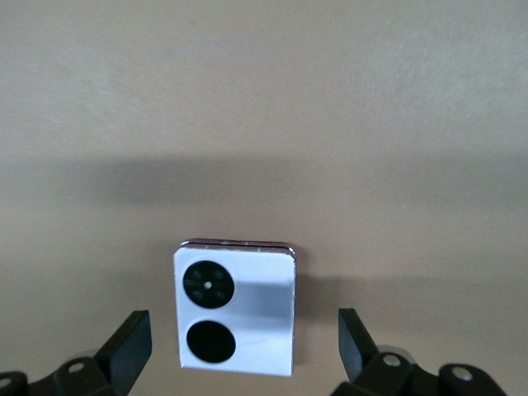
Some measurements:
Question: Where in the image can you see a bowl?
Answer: Not in frame

Question: The phone at pixel [237, 317] is the target. How far do I shift sideways and vertically to align, in mm? A rough figure will do.
Answer: 6 to the left, 12 down

